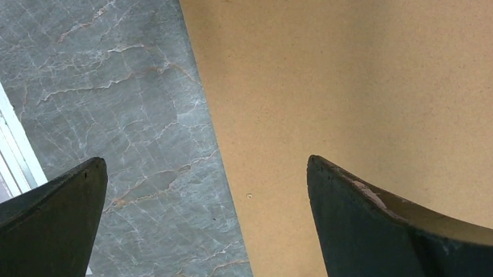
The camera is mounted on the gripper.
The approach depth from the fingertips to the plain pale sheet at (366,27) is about 98mm.
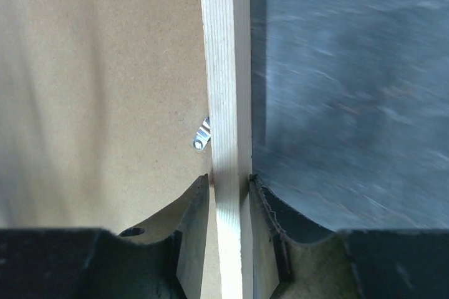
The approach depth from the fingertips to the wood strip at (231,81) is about 17mm.
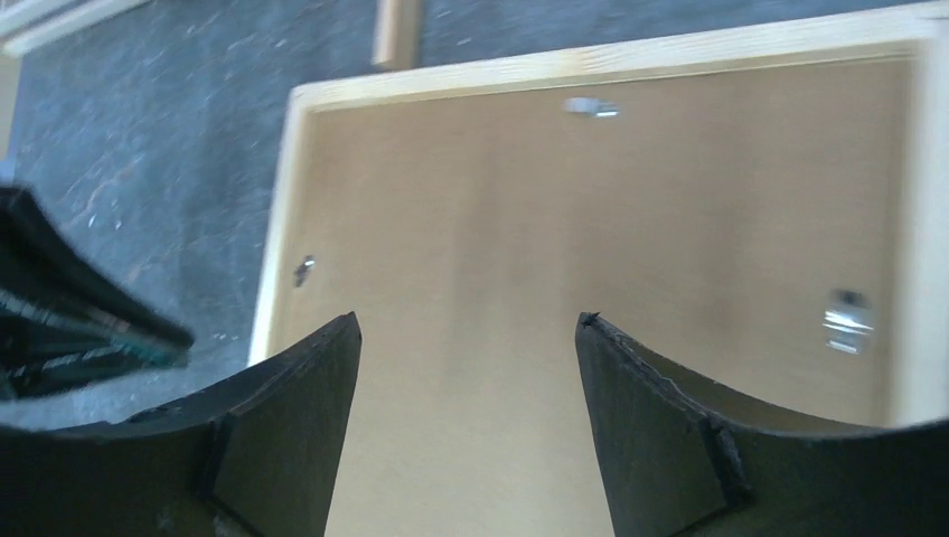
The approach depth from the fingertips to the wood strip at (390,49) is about 195mm.
